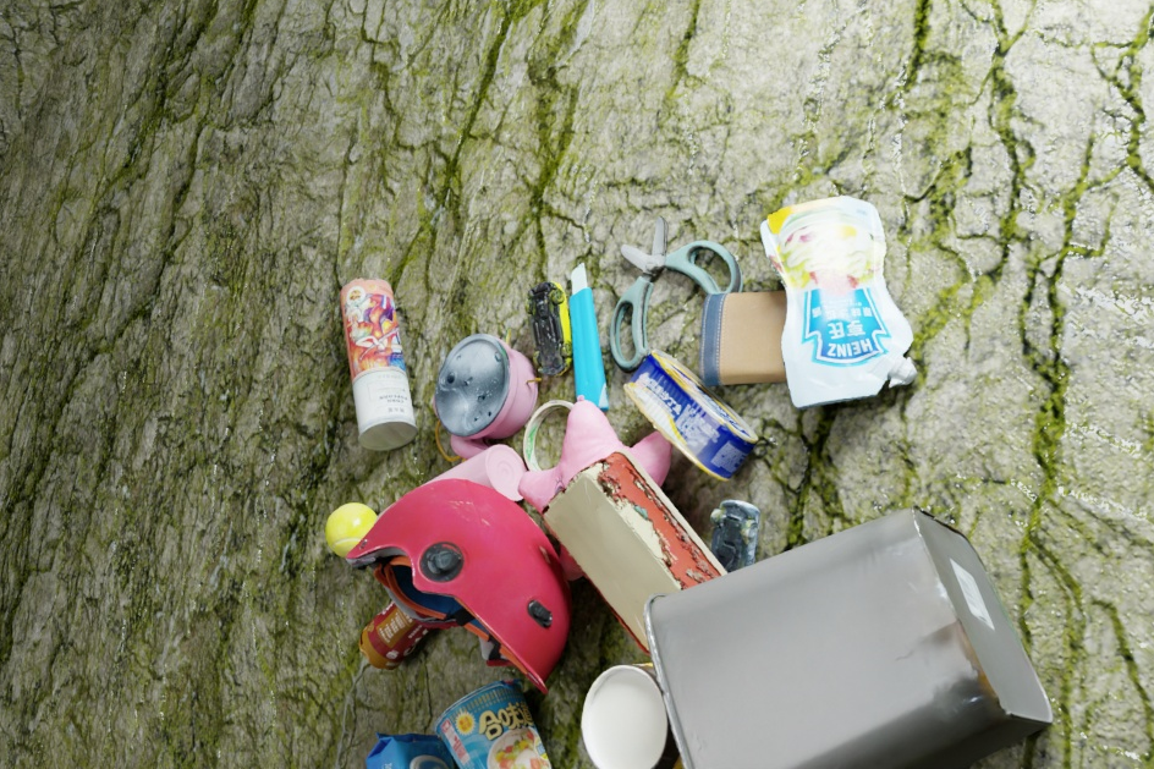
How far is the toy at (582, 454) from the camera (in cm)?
109.7
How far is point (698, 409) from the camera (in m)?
1.026
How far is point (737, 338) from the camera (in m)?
1.024
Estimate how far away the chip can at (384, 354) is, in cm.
139.8
